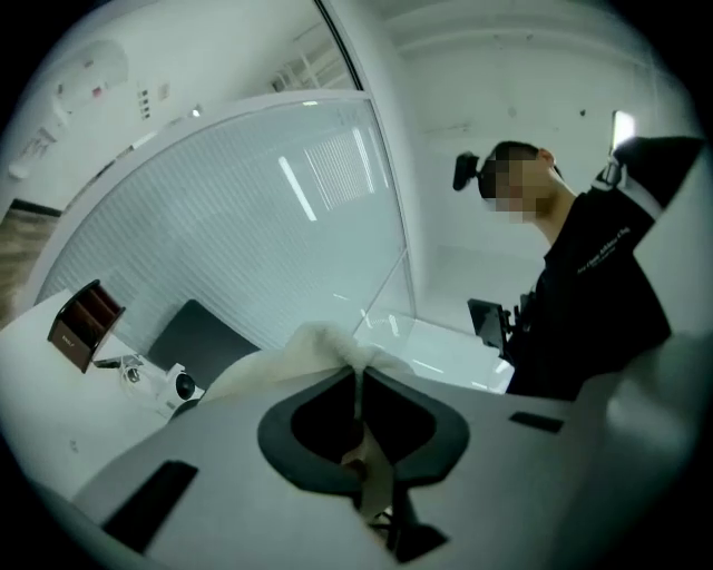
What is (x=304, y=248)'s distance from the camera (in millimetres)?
711

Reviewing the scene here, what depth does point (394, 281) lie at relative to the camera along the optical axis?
1536 millimetres

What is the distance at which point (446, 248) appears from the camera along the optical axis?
1.494 m

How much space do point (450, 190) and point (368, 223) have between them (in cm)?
73.2

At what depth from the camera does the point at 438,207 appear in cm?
125.3

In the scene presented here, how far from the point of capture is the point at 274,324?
0.659 meters

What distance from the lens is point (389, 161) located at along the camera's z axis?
1.099m

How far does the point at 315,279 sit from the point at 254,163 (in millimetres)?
548

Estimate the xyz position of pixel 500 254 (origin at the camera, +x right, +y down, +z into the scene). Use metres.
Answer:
(1.280, -0.276, 1.211)

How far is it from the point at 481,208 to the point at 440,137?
61.0 centimetres

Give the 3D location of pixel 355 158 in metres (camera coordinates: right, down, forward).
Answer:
(-0.002, -0.727, 0.829)

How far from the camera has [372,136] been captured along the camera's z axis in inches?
35.03

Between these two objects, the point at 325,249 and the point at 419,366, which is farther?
the point at 419,366

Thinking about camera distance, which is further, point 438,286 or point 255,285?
point 438,286

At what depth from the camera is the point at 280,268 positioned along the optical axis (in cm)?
63.8

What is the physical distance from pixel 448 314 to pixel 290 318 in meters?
2.138

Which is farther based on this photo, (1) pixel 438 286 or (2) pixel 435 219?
(1) pixel 438 286
